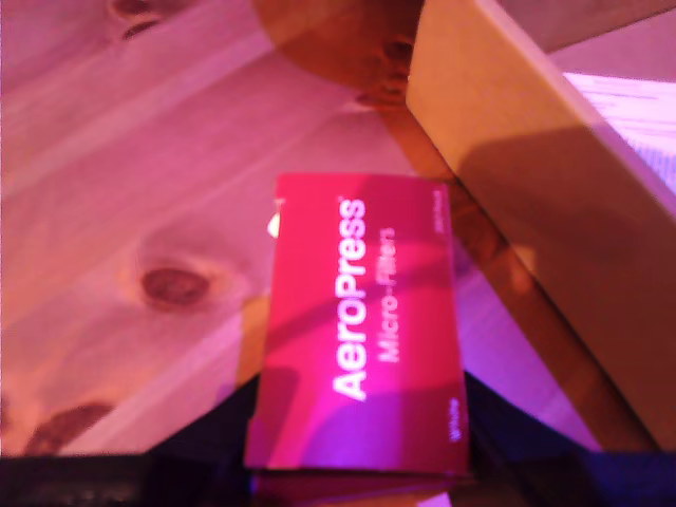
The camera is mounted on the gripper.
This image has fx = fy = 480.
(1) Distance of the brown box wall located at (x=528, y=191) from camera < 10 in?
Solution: Yes
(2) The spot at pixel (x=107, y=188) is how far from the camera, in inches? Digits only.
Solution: 7.1
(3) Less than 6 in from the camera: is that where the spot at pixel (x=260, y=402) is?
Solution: Yes
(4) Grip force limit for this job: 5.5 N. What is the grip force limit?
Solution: 5.5 N
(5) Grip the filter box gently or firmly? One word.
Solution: Gently
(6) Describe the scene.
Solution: A red AeroPress Micro-Filters box is at the gripper, above a knotty wooden surface. To the right is an open brown box with printed paper inside. Pink and purple light tints the scene.
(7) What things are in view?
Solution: Small box, larger open box, paper, wooden surface
